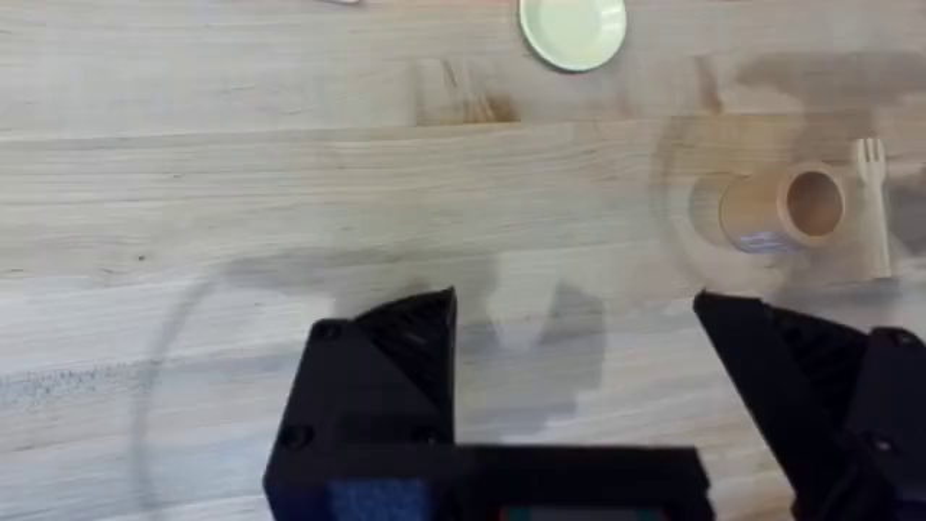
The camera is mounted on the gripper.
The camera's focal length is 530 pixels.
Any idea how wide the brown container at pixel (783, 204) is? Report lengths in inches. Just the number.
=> 2.1
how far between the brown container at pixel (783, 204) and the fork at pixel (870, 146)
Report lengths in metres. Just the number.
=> 0.161
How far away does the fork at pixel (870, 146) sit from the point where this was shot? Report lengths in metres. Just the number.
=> 0.430
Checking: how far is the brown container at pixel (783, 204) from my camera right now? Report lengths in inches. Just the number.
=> 13.6
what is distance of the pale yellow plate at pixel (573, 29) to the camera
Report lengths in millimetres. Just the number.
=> 380
